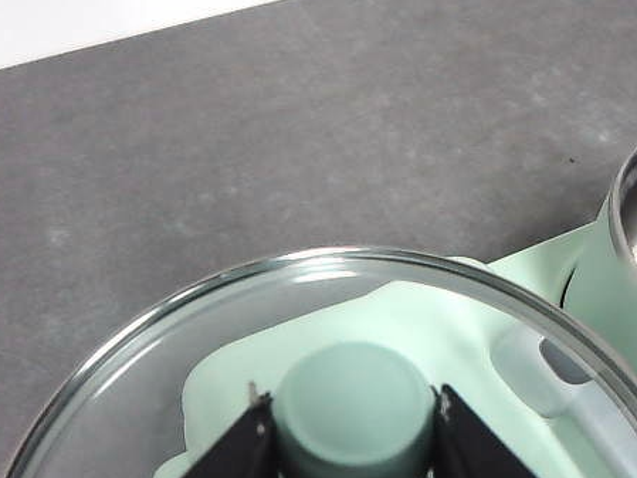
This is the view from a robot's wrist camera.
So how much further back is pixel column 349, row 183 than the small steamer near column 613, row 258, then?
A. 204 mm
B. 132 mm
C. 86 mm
A. 204 mm
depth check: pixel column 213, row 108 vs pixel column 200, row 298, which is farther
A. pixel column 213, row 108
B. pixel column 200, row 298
A. pixel column 213, row 108
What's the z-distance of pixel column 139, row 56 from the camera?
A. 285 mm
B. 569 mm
B. 569 mm
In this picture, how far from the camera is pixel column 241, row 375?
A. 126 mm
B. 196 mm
B. 196 mm
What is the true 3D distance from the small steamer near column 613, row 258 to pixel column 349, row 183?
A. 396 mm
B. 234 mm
B. 234 mm
